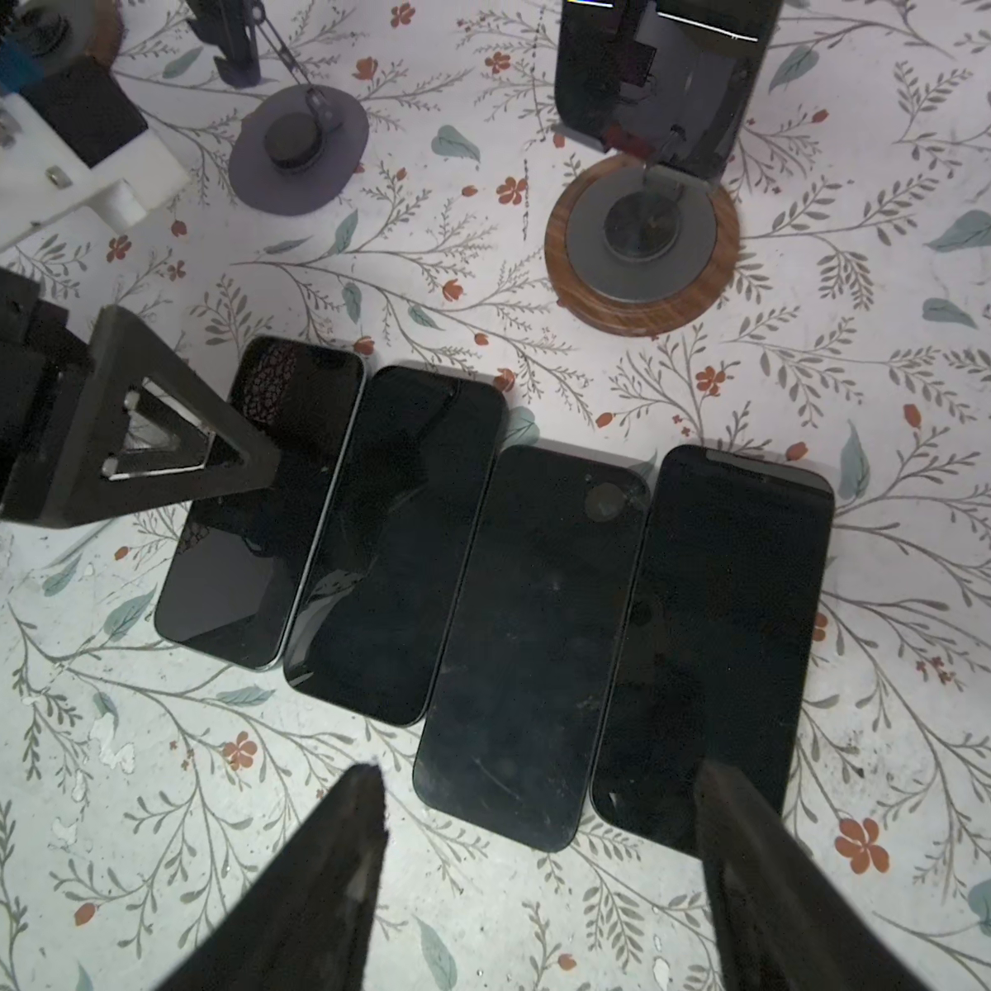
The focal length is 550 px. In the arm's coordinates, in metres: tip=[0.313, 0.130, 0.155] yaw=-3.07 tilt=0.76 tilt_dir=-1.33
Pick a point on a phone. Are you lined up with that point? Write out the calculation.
Phone: pixel (664, 77)
Spot straight below the gripper: (591, 711)
Error right in the image ~ 0.037 m
Error up in the image ~ 0.197 m
Image right, in the arm's axes = (cos(yaw), sin(yaw)) = (cos(-3.07), sin(-3.07)) = (-0.997, -0.072)
Image up, in the arm's axes = (-sin(yaw), cos(yaw)) = (0.072, -0.997)
Move = error right * image right + error up * image up = 0.037 * (-0.997, -0.072) + 0.197 * (0.072, -0.997) = (-0.023, -0.199) m
New position = tip + move = (0.313, 0.130) + (-0.023, -0.199) = (0.290, -0.069) m
Length of the move = sqrt((-0.023)**2 + (-0.199)**2) = 0.200 m
Lined up (within 0.02 m)? 0.200 >= 0.02, so no
